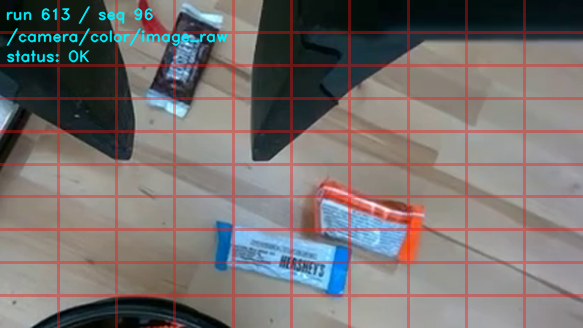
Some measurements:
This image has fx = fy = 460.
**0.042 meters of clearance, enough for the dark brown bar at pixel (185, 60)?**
Yes.

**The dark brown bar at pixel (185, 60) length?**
I make the dark brown bar at pixel (185, 60) about 0.077 meters.

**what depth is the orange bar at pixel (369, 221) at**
I'd estimate 0.312 meters.

